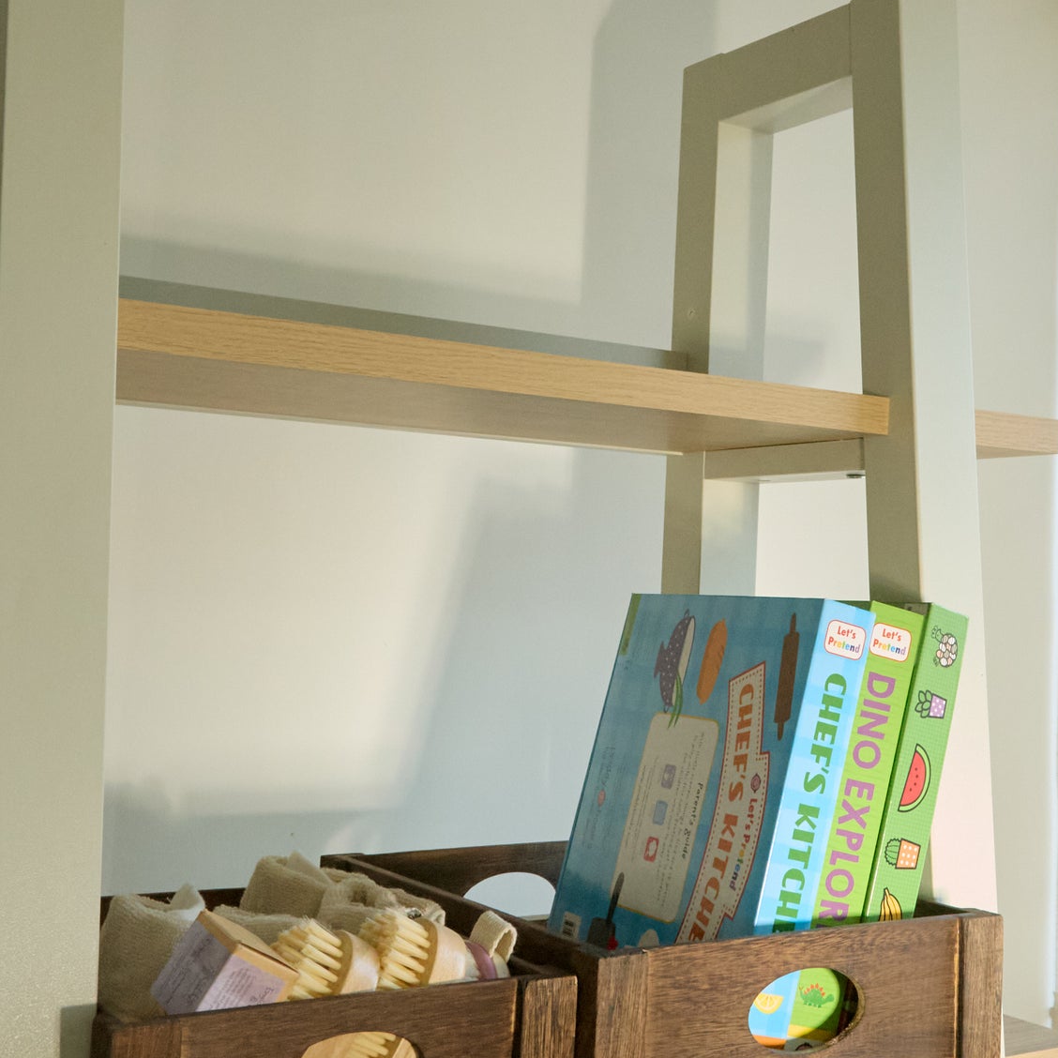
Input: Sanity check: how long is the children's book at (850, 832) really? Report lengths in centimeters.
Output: 27.1
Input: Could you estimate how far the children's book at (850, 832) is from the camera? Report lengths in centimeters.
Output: 121.8
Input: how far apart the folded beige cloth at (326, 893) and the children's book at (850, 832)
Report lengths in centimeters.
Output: 31.3
